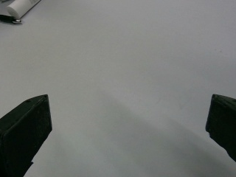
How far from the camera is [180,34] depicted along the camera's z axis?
182mm

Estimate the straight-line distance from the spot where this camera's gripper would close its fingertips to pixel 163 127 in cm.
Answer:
4.1

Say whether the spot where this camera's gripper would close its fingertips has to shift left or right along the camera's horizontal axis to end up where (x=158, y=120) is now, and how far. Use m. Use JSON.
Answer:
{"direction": "right", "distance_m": 0.027}

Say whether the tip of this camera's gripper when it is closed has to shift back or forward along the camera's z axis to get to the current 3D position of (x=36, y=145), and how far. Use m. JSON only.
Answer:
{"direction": "back", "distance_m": 0.041}

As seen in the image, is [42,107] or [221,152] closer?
[42,107]

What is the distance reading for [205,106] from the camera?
0.130 m

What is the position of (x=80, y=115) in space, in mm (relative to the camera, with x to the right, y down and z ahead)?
(-34, 25, 147)

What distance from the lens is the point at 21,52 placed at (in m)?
0.222

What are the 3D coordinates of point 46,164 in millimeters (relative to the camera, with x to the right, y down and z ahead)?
(-57, 62, 127)

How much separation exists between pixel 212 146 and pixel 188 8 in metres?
0.172

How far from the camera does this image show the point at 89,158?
124 mm

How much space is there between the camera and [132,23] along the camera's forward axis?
0.691 ft

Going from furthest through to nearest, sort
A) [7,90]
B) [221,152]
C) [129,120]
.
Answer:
1. [7,90]
2. [129,120]
3. [221,152]

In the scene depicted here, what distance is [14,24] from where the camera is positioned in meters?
0.275

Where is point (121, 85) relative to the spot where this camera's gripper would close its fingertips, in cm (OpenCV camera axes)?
(-0.2, -1.0, 4.5)

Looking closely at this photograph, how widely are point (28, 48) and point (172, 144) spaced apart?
22.2 cm

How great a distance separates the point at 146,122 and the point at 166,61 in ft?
0.226

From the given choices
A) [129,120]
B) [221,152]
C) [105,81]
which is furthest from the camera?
[105,81]

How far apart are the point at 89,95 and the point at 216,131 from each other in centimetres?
11.0

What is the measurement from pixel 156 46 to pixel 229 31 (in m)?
0.077

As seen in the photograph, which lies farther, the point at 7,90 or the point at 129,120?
the point at 7,90

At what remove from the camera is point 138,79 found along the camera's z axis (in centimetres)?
15.8

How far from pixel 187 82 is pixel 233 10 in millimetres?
118

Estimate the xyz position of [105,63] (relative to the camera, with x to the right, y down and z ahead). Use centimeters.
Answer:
(-1.4, -2.7, 17.8)

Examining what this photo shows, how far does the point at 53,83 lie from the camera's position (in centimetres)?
17.7

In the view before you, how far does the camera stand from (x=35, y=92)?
174 millimetres

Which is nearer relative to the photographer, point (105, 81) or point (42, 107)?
point (42, 107)
